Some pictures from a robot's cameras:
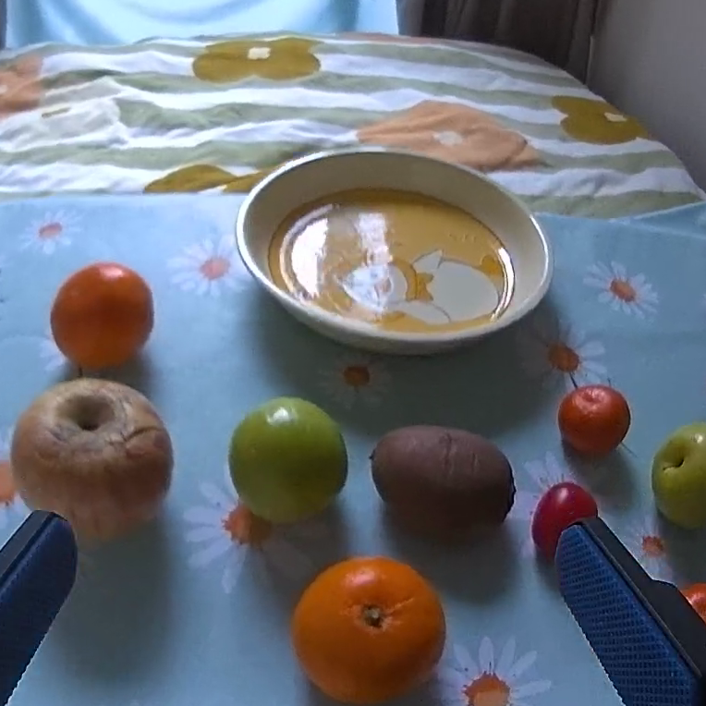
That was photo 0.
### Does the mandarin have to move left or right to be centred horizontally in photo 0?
Left

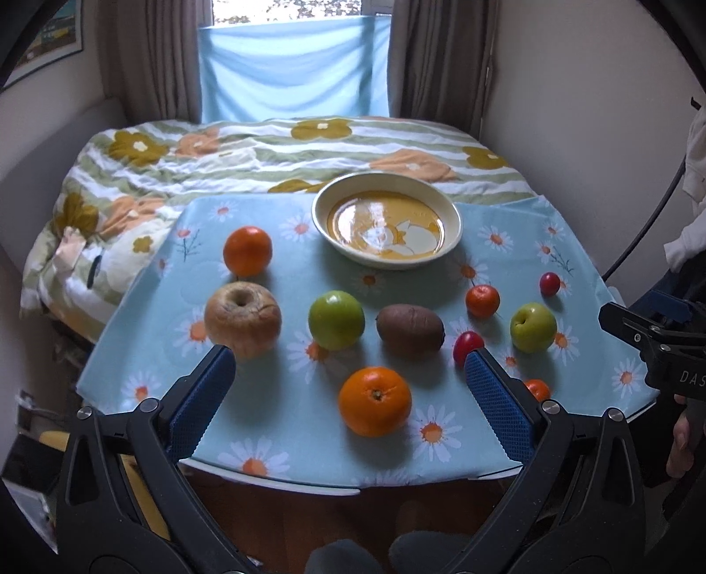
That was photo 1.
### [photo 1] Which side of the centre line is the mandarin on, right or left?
Right

